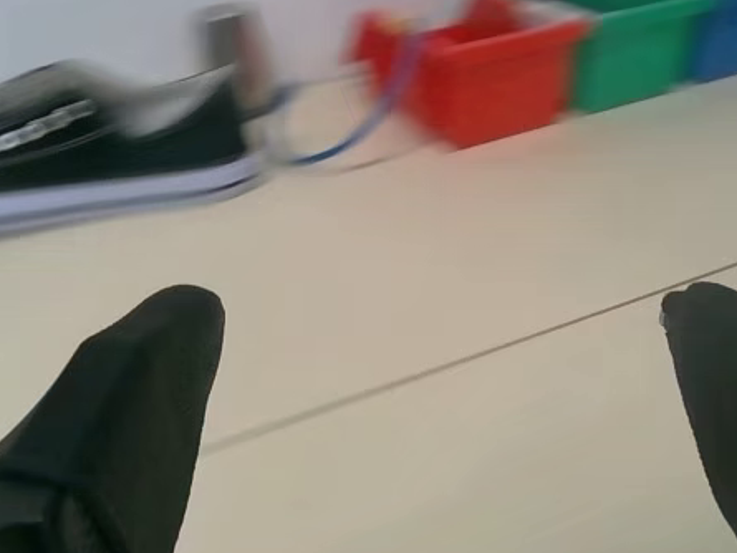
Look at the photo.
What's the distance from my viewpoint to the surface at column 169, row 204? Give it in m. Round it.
About 0.43 m from the camera.

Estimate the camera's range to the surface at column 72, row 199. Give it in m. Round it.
The surface at column 72, row 199 sits about 0.41 m away.

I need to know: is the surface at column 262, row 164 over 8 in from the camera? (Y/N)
Y

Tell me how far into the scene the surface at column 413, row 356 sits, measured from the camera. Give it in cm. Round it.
The surface at column 413, row 356 sits about 29 cm away.

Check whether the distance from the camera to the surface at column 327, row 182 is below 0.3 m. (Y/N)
N

